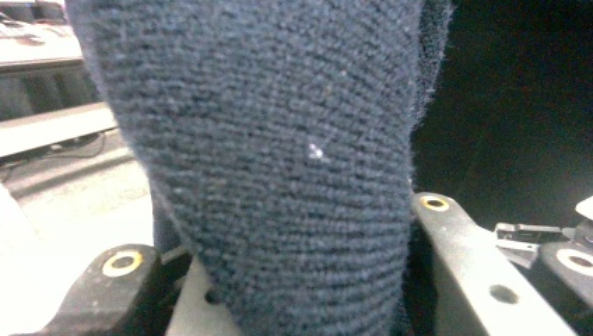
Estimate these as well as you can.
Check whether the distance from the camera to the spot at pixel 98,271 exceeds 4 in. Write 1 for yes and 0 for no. 0
